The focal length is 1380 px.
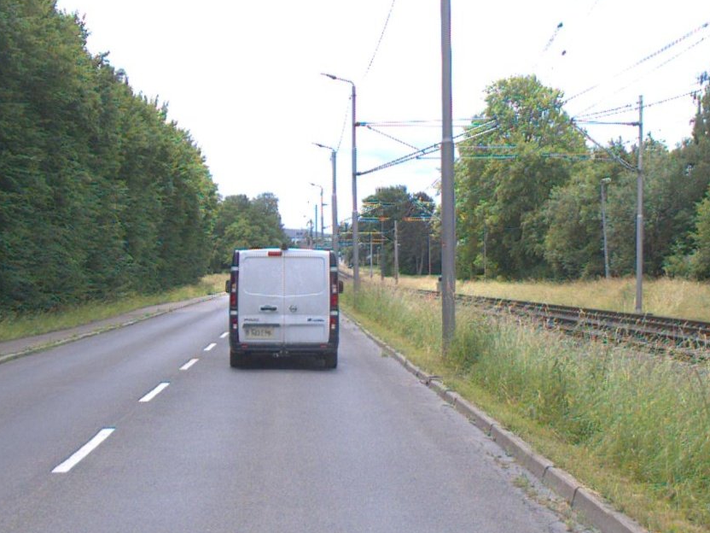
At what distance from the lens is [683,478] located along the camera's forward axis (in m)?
9.50

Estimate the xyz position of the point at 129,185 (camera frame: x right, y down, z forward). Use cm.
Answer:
(-1206, -410, 7329)

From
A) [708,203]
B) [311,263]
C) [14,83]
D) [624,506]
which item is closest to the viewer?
[624,506]

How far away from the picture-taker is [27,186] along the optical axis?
42658 millimetres

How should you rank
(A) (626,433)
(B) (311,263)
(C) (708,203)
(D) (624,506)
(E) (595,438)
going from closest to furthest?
(D) (624,506) < (A) (626,433) < (E) (595,438) < (B) (311,263) < (C) (708,203)

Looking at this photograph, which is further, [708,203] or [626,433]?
[708,203]

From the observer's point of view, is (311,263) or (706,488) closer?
(706,488)

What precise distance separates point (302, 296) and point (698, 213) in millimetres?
59404

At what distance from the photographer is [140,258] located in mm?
78438

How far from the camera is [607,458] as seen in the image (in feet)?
36.9

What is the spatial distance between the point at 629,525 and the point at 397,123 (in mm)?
48053

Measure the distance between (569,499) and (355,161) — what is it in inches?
1811

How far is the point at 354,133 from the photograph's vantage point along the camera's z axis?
55.2 metres

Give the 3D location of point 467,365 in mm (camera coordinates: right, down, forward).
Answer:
(1695, 1424, 20833)

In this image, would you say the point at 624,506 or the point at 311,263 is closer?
the point at 624,506

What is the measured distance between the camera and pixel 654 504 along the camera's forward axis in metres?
8.81

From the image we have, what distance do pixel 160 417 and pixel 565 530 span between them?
21.7 feet

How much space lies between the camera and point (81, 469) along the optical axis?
10.4m

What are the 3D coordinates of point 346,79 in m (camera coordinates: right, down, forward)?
(-0.38, -7.15, 55.26)

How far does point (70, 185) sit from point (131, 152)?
24.0m

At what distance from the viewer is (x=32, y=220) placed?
47573mm

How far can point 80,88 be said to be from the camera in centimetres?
5449

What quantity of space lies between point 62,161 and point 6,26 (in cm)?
1039
